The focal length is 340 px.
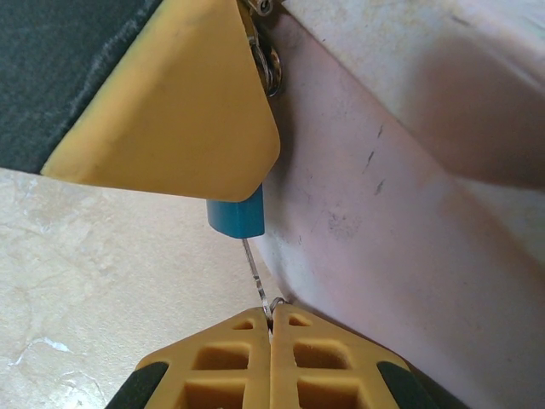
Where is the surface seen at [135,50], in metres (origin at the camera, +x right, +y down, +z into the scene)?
(-0.017, -0.019, 0.042)

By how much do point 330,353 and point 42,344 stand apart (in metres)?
0.164

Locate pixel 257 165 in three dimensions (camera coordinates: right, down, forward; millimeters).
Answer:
(-3, -7, 68)

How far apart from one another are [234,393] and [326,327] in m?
0.027

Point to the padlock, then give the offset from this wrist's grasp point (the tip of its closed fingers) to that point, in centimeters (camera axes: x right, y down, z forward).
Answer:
(239, 214), offset (-0.8, -3.1, -1.7)

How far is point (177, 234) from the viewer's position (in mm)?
188

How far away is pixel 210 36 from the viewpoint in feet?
0.150

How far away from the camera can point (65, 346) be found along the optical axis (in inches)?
6.54

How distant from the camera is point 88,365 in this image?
6.34 inches

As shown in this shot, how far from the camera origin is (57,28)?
0.126ft

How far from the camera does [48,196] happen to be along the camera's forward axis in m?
0.209

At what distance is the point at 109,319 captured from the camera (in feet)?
0.559

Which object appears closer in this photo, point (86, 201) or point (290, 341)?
point (290, 341)

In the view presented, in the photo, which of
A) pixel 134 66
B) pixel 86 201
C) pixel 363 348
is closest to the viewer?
pixel 134 66

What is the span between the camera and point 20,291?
181mm

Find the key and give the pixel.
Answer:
(254,271)

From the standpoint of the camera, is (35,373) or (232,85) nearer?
(232,85)

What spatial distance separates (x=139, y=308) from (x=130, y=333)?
0.012 metres

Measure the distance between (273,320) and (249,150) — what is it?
0.142 feet
